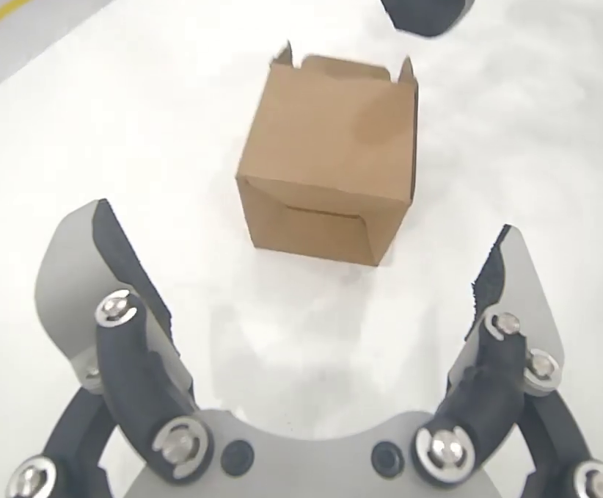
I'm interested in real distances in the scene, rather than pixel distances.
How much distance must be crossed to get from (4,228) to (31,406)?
11.7 centimetres

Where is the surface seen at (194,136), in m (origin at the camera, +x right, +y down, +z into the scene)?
(-0.082, -0.086, 0.264)

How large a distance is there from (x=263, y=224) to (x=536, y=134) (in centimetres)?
24.2

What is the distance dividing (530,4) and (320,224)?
40.0 cm

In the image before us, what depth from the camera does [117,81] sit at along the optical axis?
0.949ft

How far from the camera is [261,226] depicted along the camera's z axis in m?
0.200

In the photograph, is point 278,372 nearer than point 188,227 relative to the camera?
Yes

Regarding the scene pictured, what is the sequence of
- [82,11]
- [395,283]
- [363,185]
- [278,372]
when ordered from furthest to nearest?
[82,11] → [395,283] → [278,372] → [363,185]

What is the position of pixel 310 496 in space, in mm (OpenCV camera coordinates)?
(1, 37, 56)

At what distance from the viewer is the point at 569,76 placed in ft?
0.990

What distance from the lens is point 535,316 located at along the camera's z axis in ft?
0.291

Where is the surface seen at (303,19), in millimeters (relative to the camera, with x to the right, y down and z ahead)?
(1, -230, 328)

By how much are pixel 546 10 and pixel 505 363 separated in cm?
46.1

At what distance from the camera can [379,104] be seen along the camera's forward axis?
17.4 cm

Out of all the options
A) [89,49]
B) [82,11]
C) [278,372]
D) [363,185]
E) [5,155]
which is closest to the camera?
[363,185]

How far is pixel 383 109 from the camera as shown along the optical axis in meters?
0.172

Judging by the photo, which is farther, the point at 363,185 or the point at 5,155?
the point at 5,155

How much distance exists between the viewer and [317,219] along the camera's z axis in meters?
0.183

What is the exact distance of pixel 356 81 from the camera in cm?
18.1

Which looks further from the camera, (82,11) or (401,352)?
(82,11)

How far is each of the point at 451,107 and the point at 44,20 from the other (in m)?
1.789

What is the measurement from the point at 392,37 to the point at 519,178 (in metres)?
0.183

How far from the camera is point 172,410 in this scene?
2.62 inches
